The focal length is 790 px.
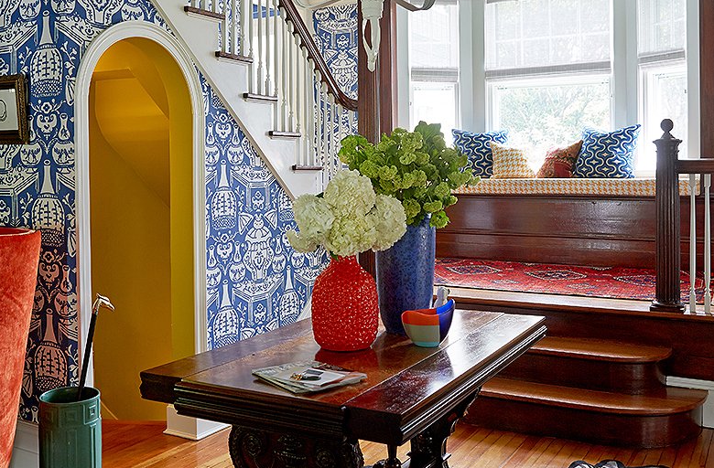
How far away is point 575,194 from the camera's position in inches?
245

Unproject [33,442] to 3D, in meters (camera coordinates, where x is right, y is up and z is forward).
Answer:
(-1.37, -0.88, 3.35)

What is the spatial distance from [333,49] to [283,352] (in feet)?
18.3

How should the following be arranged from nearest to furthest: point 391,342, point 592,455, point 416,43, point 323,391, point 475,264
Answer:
point 323,391, point 391,342, point 592,455, point 475,264, point 416,43

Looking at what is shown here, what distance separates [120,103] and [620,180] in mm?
3701

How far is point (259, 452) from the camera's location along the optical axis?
2094 mm

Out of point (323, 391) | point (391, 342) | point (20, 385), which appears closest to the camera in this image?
point (323, 391)

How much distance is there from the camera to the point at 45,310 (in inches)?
132

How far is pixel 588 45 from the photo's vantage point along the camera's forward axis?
7.29 metres

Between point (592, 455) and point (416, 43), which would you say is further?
point (416, 43)

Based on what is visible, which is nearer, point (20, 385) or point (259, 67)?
point (20, 385)

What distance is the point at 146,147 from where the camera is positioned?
480 cm

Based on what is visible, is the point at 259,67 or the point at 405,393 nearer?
the point at 405,393

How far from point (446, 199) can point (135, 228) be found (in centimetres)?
312

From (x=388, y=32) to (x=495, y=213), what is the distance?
171 cm

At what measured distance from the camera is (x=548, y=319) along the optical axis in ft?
14.8

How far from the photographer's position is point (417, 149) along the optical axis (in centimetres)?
244

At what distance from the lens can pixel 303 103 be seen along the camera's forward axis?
4823 millimetres

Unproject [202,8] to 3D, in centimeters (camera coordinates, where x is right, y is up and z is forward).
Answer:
(-78, 115, 397)

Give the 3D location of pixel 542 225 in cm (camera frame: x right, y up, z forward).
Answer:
(146, 7, 634)

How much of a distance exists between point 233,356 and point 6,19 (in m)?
1.97

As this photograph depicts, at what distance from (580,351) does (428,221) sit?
1949 mm

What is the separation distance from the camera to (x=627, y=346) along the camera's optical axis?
421 cm
